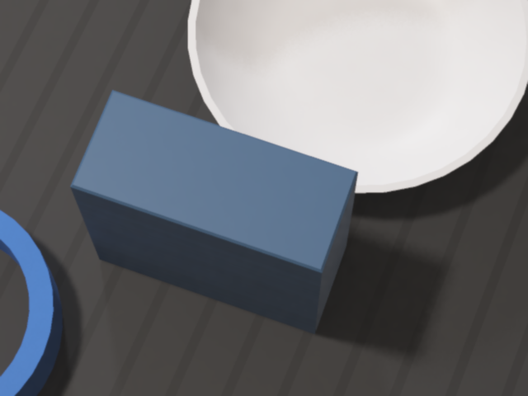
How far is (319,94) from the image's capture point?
554 mm

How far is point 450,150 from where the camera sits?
530 mm

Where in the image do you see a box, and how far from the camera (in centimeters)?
(214, 210), 45.3 centimeters

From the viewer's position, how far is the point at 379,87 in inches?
21.85

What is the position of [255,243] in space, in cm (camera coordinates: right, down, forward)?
(-0.3, 1.5, 44.9)

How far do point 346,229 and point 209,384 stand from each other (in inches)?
3.18

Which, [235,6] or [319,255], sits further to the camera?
[235,6]

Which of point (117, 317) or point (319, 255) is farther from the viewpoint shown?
point (117, 317)

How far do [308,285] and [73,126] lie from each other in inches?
5.60

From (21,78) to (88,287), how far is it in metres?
0.095

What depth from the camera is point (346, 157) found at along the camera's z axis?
1.769 feet

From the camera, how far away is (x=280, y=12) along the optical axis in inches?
22.30

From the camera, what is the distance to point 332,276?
1.670ft

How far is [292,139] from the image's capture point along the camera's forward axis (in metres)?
0.542

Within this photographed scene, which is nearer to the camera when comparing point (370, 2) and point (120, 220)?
point (120, 220)

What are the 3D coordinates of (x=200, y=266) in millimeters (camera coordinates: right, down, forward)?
(-23, 25, 490)

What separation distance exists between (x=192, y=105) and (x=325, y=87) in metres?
0.055

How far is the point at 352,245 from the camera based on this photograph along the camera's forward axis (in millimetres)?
536
